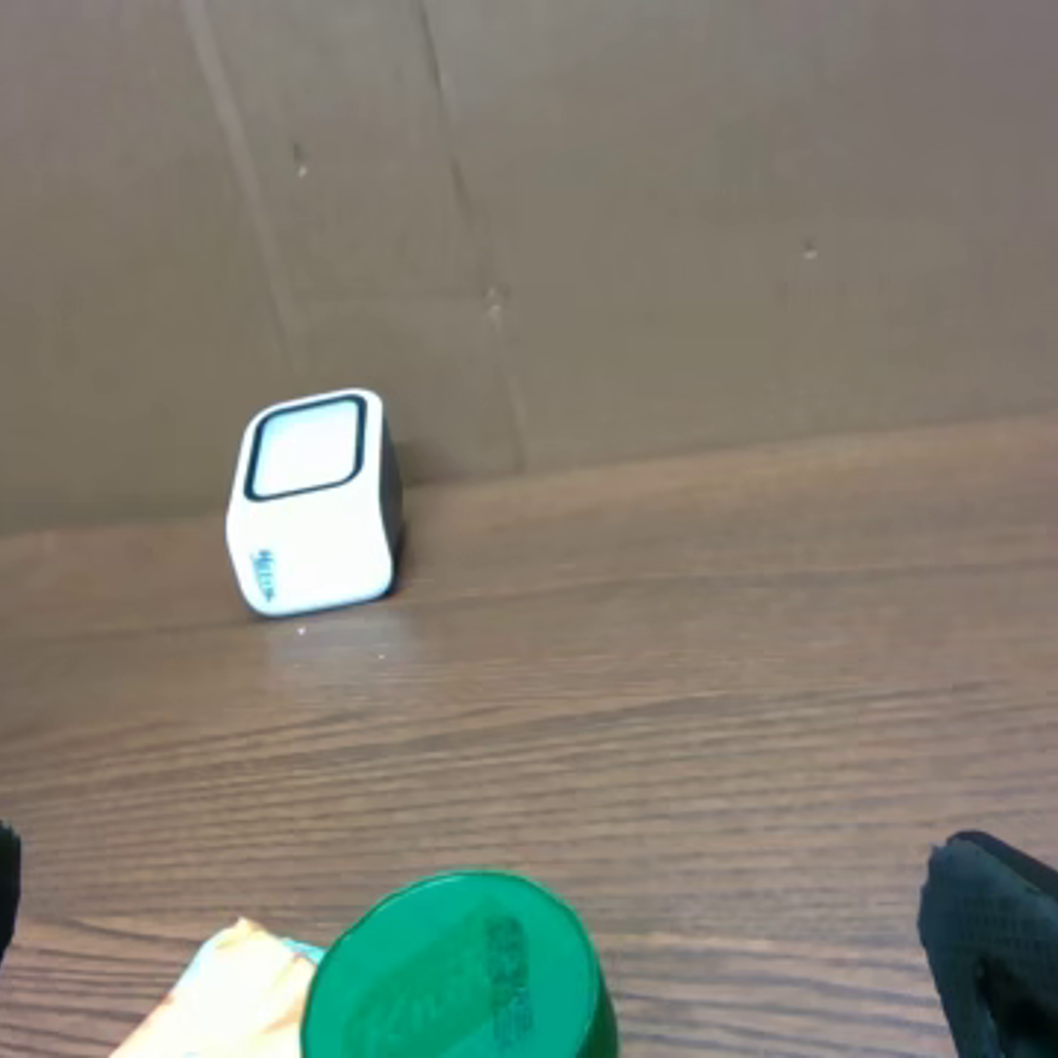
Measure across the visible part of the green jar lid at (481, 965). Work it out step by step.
Actual size ≈ 6.2 cm
Edge pixels: (321, 965), (598, 965)
Size in pixels = 598 - 321 = 277 px
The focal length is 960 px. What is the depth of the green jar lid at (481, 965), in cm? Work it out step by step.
Distance from the camera = focal length · actual size / size in pixels = 960 · 6.2 / 277 = 21.5 cm
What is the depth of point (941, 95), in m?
0.493
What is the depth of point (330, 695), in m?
0.463
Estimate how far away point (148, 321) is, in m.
0.675
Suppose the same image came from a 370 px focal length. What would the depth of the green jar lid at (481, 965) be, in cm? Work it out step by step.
Distance from the camera = focal length · actual size / size in pixels = 370 · 6.2 / 277 = 8.3 cm
